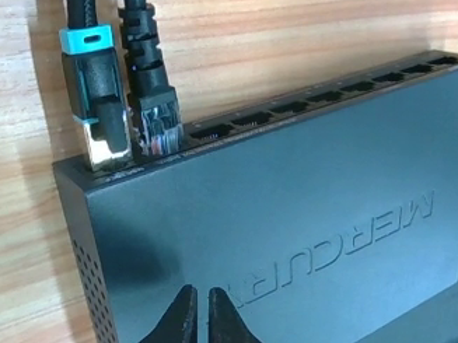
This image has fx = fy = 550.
[INFO] hand lateral shift for the teal-collared black plug at [91, 69]: Left 26 mm.
[INFO] the teal-collared black plug at [91, 69] approach depth from the fingertips: 30 mm.
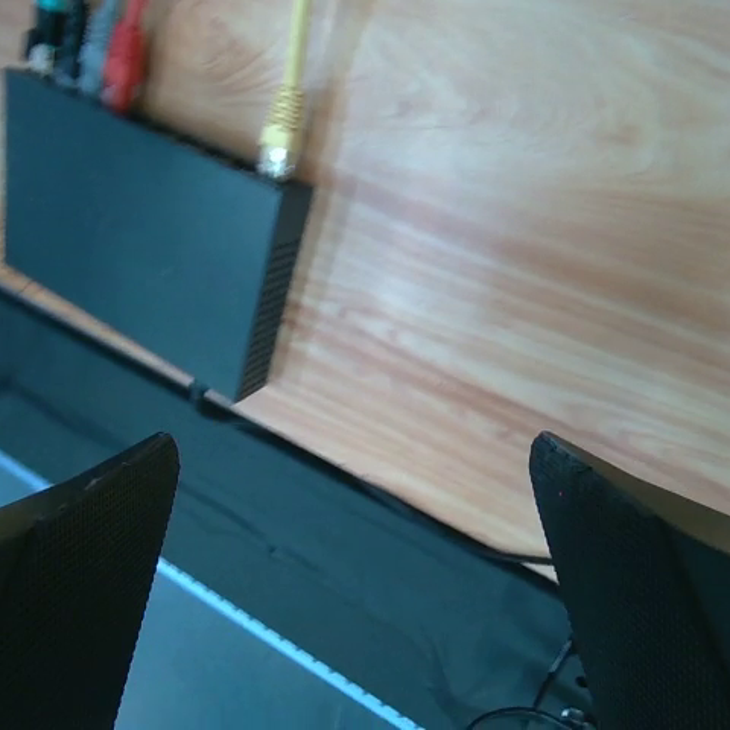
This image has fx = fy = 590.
[INFO] hand lateral shift for the yellow plug at [282, 136]: Left 27 mm.
[INFO] the yellow plug at [282, 136] approach depth from the fingertips: 125 mm.
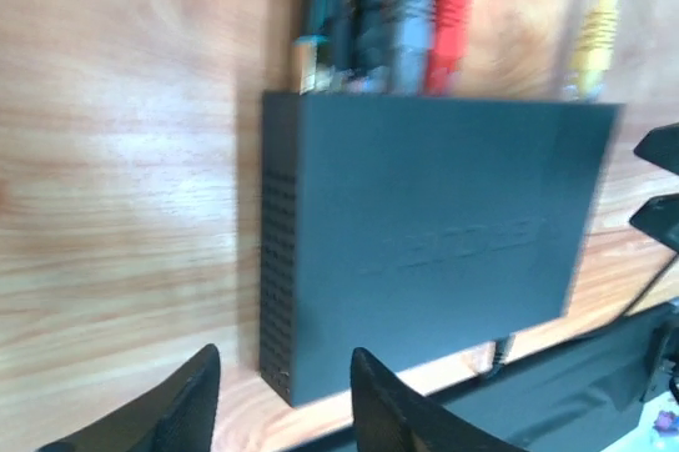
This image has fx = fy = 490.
[INFO] hand lateral shift for the red plug: Right 52 mm.
[INFO] the red plug approach depth from the fingertips: 77 mm.
